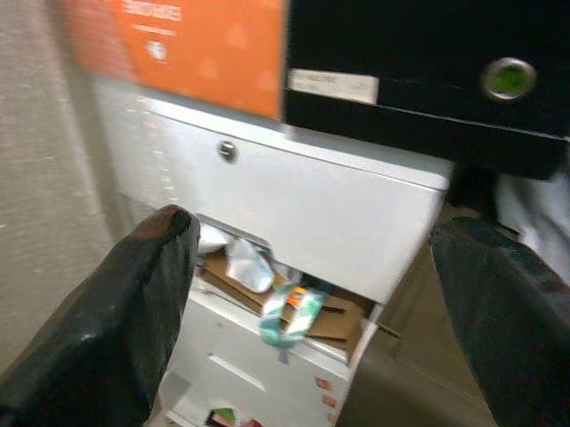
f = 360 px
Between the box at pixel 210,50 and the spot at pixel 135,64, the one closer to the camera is the box at pixel 210,50.
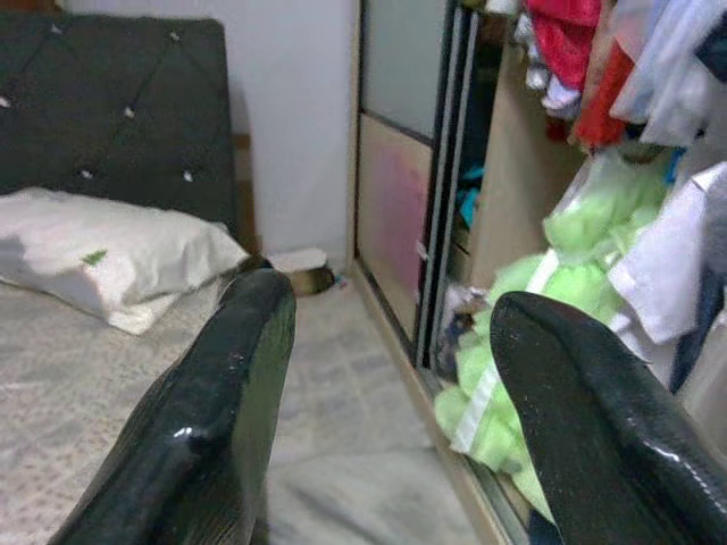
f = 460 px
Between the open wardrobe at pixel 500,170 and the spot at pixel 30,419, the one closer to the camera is the spot at pixel 30,419.
